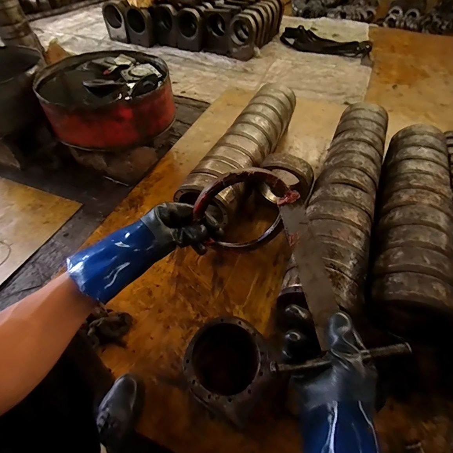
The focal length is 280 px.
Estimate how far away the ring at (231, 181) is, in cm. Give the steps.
Edge pixels: (193, 211), (296, 191)
Physical span: about 16.4 cm
Span in pixels = sqrt((296 - 193)^2 + (211 - 191)^2) = 105 px
Distance from the camera = focal length * physical span / span in pixels = 280 * 16.4 / 105 = 43.7 cm
